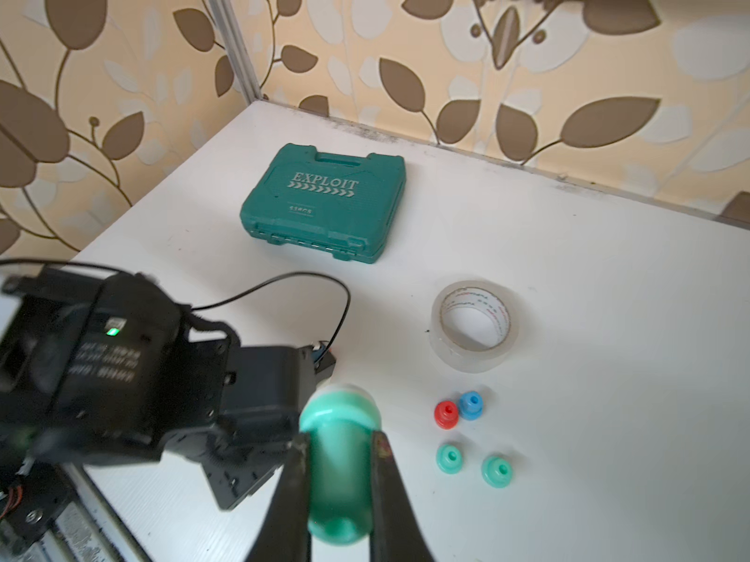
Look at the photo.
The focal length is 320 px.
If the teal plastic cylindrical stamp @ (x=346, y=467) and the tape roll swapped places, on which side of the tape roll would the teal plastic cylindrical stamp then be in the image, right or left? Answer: right
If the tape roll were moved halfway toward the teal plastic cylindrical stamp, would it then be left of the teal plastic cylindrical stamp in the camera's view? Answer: no
